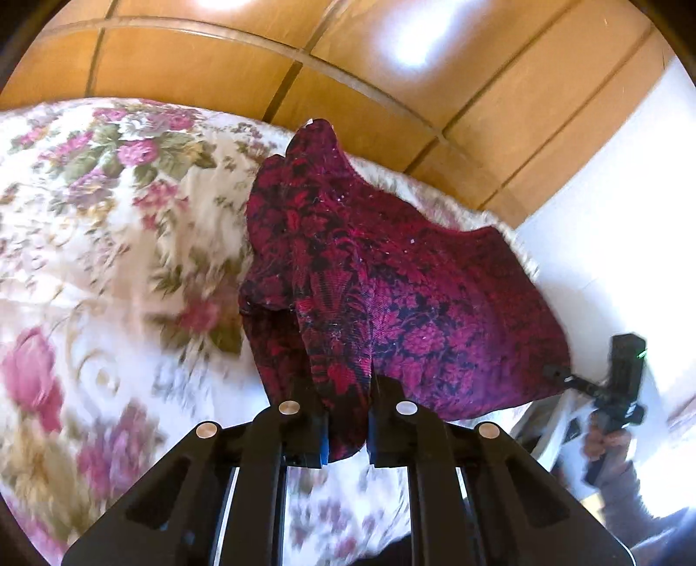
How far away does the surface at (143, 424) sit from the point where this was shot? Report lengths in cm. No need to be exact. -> 11
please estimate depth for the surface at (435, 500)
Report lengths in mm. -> 41
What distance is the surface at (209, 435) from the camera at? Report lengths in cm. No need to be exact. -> 6
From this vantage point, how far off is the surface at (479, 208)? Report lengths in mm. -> 878
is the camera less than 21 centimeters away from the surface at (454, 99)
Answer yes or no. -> no
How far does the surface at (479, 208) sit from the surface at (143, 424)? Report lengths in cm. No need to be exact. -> 106
